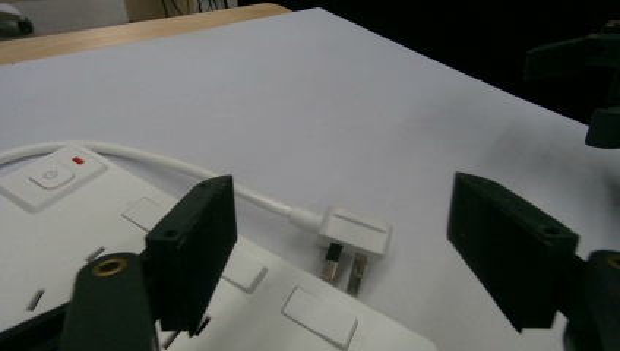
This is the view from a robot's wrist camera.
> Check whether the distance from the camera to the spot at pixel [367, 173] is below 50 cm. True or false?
True
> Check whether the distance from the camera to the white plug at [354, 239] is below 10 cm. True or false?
False
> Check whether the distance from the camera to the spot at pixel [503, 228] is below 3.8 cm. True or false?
False
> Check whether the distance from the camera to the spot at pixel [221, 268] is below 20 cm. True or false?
True
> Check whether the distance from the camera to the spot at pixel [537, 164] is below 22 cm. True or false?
False
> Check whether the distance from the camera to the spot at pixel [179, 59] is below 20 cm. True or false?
False
